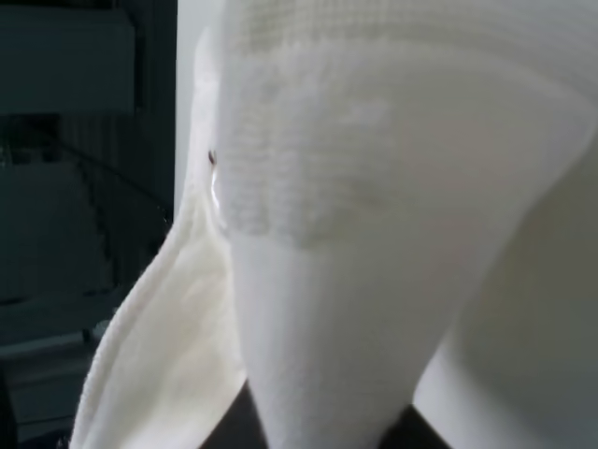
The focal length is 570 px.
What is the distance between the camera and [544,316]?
0.565 feet

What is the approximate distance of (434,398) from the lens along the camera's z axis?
8.81 inches

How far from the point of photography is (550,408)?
17.5 cm

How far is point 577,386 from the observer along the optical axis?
166 millimetres

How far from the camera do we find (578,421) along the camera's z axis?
0.548 feet

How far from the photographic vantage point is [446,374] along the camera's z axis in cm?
21.6

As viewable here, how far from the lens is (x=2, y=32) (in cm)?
237.1

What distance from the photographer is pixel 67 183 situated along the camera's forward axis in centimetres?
278.4

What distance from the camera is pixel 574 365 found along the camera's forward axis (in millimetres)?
166
